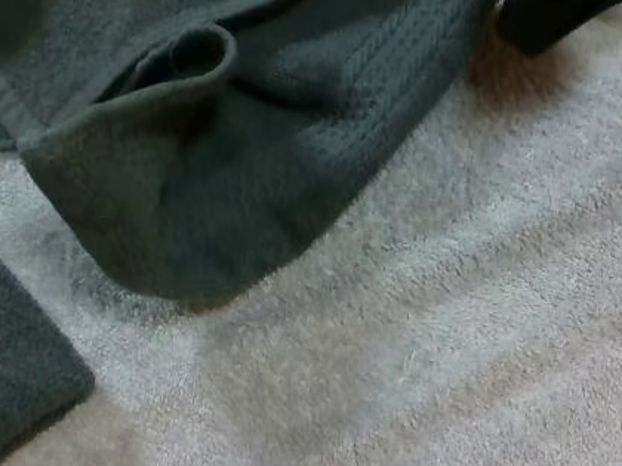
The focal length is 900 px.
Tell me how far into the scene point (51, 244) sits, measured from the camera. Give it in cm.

Point (51, 244) is at a depth of 33.6 centimetres.

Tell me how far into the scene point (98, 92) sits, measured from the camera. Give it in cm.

Point (98, 92) is at a depth of 35.1 centimetres.

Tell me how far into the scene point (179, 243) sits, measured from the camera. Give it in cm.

Point (179, 243) is at a depth of 32.8 centimetres.

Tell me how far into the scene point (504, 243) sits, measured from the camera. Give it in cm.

Point (504, 243) is at a depth of 33.5 centimetres.

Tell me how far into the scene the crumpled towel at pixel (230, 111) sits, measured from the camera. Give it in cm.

The crumpled towel at pixel (230, 111) is at a depth of 34.5 centimetres.

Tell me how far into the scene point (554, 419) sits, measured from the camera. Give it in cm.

Point (554, 419) is at a depth of 31.5 centimetres.

